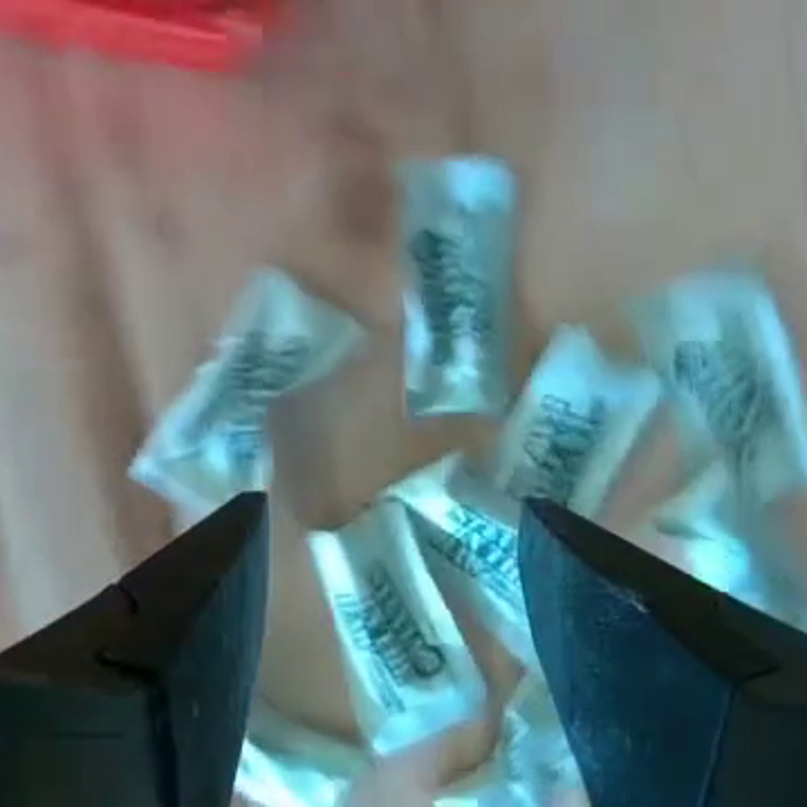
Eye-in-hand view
the packet at (460,189) distance (gripper tips) = 0.106 m
the red perforated plastic basket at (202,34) left-right relation to gripper = left
the red perforated plastic basket distance along gripper axis = 0.083 m
